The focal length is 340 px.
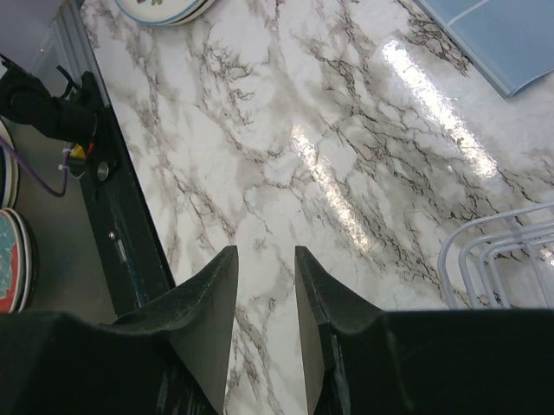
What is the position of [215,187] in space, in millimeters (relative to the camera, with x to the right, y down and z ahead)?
(-73, -26, 394)

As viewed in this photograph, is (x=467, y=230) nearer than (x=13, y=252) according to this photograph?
Yes

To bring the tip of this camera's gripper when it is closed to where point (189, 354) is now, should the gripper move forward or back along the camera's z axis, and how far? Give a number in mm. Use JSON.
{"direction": "back", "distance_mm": 77}

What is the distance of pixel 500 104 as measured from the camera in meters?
0.242

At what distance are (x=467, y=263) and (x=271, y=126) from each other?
0.220m

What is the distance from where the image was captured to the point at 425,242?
26.5 centimetres

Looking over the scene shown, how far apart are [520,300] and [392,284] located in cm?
8.7

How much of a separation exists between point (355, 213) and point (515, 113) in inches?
5.41

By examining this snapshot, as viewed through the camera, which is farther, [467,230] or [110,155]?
[110,155]

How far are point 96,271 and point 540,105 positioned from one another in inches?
22.65

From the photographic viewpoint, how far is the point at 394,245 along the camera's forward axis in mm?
279

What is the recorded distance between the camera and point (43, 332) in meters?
0.034

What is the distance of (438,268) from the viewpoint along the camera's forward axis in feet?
0.852

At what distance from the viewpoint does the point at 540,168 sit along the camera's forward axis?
0.745 feet

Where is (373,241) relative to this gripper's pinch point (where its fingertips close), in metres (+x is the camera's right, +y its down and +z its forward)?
(0.086, 0.008, 0.140)

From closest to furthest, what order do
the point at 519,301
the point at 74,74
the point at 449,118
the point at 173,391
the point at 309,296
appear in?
1. the point at 173,391
2. the point at 309,296
3. the point at 519,301
4. the point at 449,118
5. the point at 74,74

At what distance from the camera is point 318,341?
63mm

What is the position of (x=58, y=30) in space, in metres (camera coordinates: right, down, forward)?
(-0.426, -0.345, 0.648)

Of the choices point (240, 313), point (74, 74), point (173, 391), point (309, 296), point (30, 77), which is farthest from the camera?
point (74, 74)

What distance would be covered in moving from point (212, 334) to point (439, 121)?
245 mm

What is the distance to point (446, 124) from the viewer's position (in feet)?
0.856

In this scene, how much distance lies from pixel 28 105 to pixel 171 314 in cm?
50.2

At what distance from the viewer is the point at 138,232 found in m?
0.472

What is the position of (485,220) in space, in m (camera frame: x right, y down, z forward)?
(0.147, 0.008, 0.240)

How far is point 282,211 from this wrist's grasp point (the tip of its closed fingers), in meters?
0.193

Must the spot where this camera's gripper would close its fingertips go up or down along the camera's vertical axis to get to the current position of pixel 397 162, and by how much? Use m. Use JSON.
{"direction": "up", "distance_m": 0.058}
